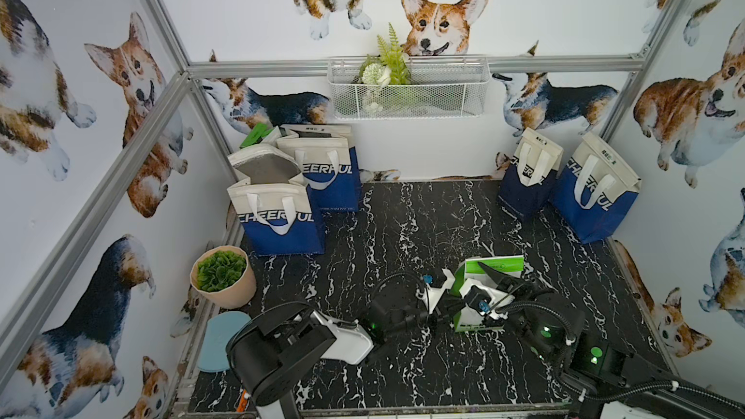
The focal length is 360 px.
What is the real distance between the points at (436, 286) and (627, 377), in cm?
33.5
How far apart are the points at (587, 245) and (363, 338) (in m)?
0.760
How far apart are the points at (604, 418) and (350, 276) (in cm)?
65.2
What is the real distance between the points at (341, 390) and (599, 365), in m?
0.547
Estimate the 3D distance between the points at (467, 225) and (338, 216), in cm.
40.7
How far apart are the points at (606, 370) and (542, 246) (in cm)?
57.0
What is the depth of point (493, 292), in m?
0.606
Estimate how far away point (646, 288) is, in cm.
99.9
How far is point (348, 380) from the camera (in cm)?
83.3
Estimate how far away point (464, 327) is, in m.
0.871
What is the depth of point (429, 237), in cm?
109.6
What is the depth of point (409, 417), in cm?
78.7
